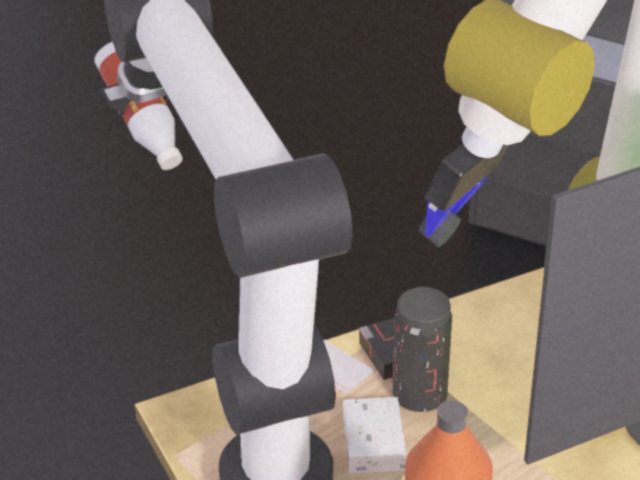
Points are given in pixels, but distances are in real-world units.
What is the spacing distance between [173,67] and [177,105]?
5.3 centimetres

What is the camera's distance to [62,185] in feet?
11.77

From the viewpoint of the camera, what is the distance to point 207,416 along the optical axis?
82.73 inches

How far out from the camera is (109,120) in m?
3.77

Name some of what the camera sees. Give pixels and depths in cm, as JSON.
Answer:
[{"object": "box", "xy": [373, 435], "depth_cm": 203.4}]

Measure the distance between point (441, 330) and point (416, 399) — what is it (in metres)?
0.11

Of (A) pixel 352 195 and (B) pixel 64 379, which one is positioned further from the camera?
(A) pixel 352 195

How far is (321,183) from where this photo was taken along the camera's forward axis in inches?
65.83

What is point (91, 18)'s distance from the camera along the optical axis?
160.74 inches

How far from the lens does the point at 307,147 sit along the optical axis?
3.69 metres

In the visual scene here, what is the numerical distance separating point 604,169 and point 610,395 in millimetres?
329

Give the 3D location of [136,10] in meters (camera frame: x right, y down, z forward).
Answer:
(-0.220, -0.275, 2.062)

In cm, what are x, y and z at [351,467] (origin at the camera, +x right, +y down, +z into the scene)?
(3.7, 26.7, 202.0)

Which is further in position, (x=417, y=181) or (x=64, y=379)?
(x=417, y=181)

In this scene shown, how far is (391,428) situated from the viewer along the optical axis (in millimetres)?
2043

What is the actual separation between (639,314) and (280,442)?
421 millimetres

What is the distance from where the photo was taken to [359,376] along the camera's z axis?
2.15m

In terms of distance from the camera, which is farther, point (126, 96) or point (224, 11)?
point (224, 11)
